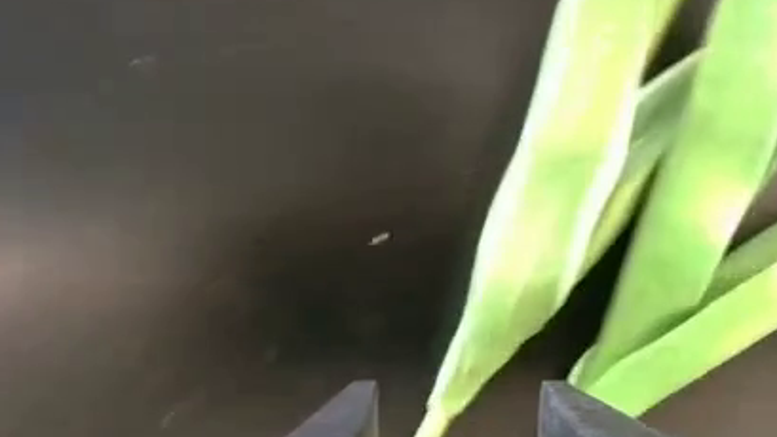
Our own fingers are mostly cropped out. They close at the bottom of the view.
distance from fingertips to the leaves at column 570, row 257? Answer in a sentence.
The leaves at column 570, row 257 are 3.2 cm away.

